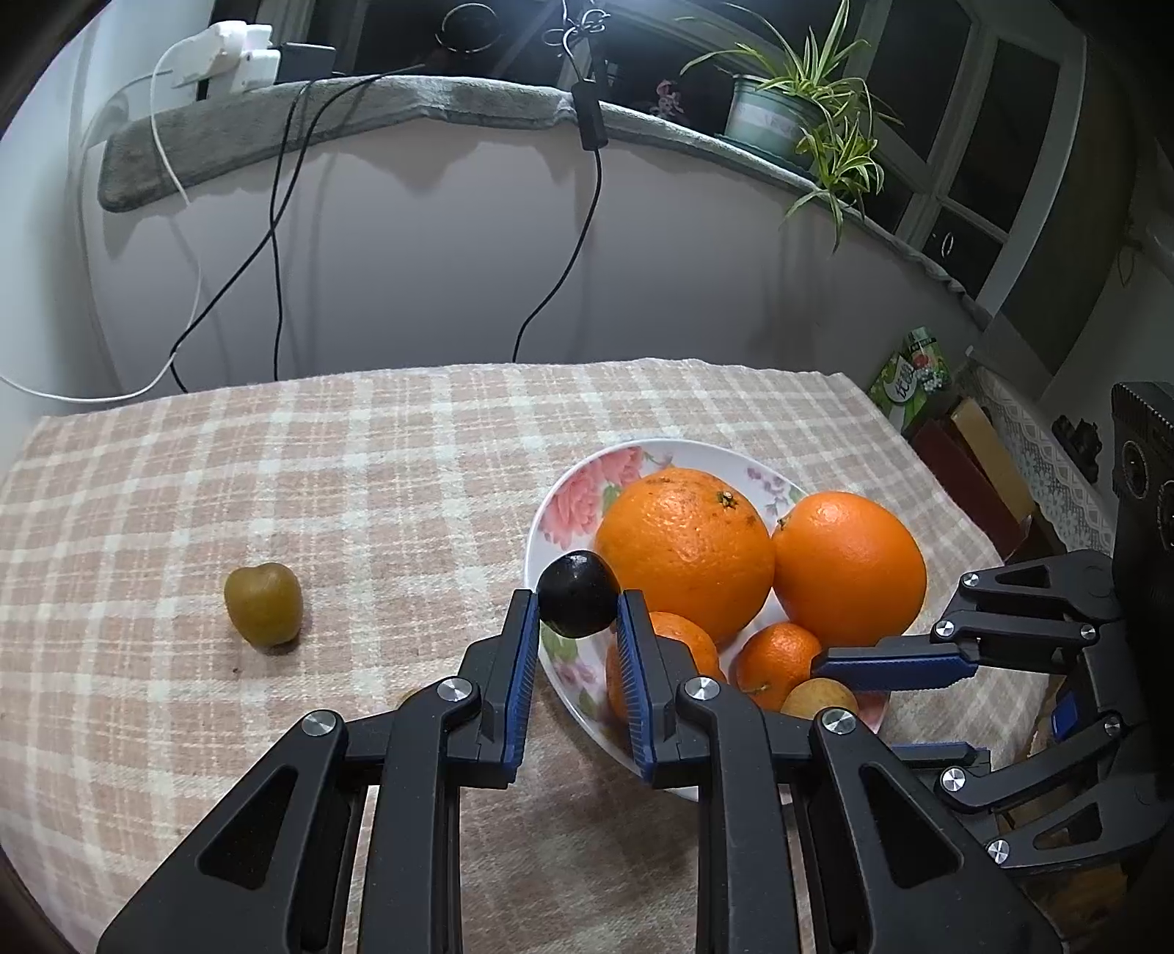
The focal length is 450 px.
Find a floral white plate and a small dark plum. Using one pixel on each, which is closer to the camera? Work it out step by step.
Floral white plate: pixel (588, 478), depth ≈ 20.1 cm
Small dark plum: pixel (578, 604), depth ≈ 11.7 cm
Compare the depths: 11.7 < 20.1
Closer: small dark plum
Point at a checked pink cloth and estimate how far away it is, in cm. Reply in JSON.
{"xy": [353, 470], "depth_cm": 20.6}
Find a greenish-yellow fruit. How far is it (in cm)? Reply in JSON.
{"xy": [263, 604], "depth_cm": 12.8}
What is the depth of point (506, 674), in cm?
8.4
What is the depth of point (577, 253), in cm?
39.8
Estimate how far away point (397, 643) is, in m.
0.16
